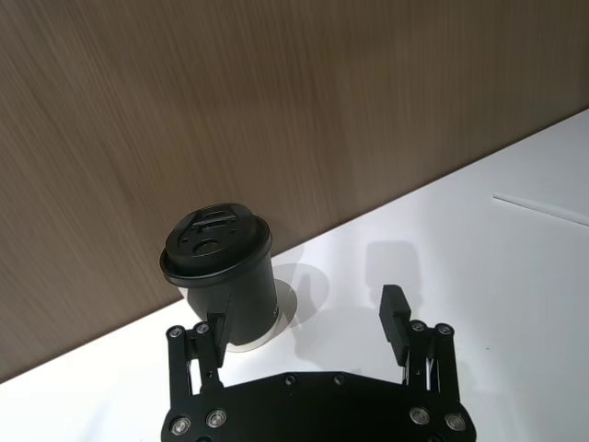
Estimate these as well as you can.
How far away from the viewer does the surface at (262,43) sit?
Looks like 0.331 m.
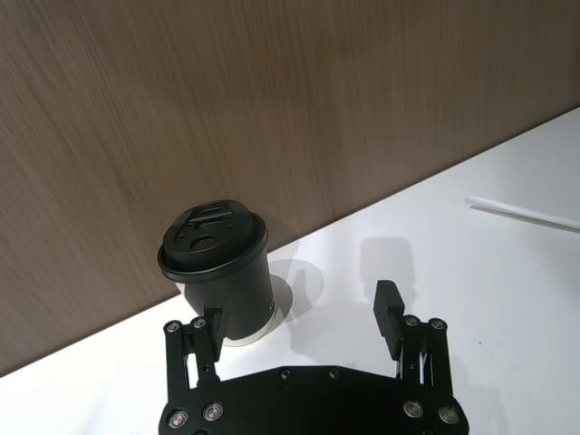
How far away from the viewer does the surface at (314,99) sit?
Looks like 0.379 m.
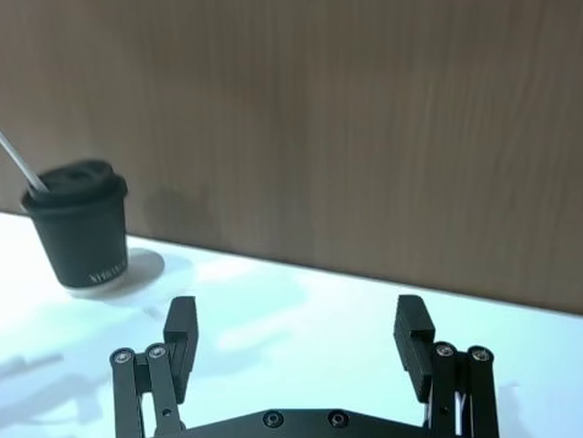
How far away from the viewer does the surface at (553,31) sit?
Looks like 0.321 m.
